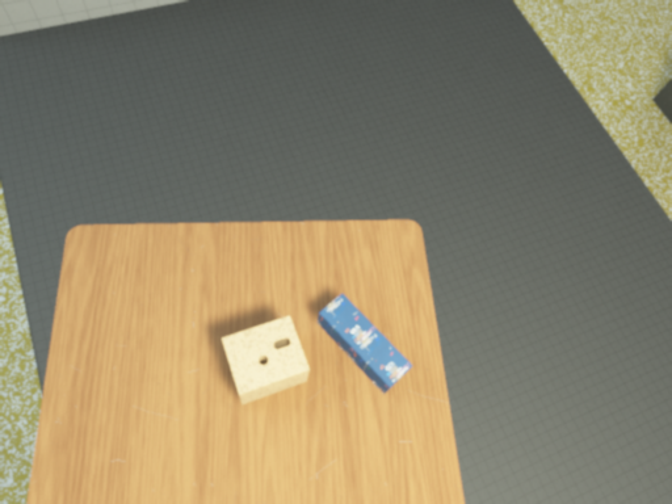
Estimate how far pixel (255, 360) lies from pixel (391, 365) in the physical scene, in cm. 13.8 centimetres
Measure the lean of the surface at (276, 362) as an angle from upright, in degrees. 89°
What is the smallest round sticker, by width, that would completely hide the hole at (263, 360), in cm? 1.0 centimetres
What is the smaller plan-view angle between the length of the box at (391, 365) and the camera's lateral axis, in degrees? 47°
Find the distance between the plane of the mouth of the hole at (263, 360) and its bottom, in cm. 1.5 centimetres
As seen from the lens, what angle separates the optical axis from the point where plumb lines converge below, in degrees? 26°
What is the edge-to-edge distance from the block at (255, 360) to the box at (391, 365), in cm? 3.2 centimetres
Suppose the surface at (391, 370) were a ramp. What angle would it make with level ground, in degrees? 1°
